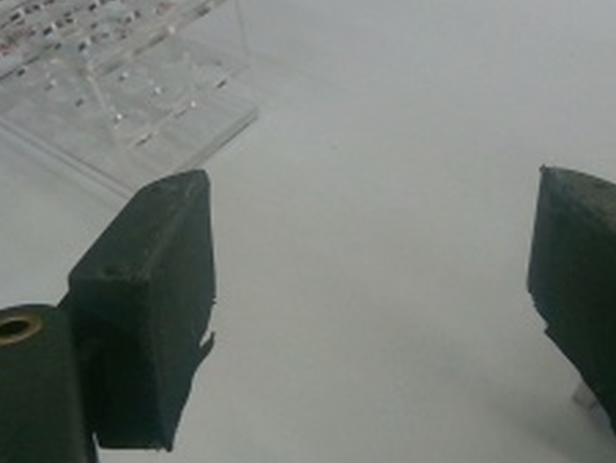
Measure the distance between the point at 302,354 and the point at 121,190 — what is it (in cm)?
12.6

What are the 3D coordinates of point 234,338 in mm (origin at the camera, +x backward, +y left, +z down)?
(-225, 27, 40)

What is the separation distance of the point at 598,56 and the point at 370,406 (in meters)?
0.24

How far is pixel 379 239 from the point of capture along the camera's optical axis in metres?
0.25

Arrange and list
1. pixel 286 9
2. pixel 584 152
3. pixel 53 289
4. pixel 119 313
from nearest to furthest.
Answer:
pixel 119 313 < pixel 53 289 < pixel 584 152 < pixel 286 9

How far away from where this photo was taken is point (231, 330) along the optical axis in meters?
0.23

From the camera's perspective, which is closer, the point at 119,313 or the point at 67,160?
the point at 119,313

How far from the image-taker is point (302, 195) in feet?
0.89

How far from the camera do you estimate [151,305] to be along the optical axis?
0.241 ft

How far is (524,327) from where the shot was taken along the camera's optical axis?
21.6 cm

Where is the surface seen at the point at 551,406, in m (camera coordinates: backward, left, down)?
(-0.196, -0.081, 0.058)

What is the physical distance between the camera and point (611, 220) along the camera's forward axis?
8.2cm

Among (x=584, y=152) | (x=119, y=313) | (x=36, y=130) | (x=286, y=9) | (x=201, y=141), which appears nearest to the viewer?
(x=119, y=313)

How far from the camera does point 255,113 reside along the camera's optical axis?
1.016 feet

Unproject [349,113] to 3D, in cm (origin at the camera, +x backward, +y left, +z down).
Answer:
(-30.8, -2.2, -6.1)

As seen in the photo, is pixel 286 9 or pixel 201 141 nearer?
pixel 201 141

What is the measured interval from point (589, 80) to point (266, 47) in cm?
18.3

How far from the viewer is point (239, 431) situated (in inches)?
7.91

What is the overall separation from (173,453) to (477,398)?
4.04 inches

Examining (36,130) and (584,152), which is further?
(36,130)

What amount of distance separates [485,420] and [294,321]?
3.02 inches

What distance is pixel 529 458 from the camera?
0.19m

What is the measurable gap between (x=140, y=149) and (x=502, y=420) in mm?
204
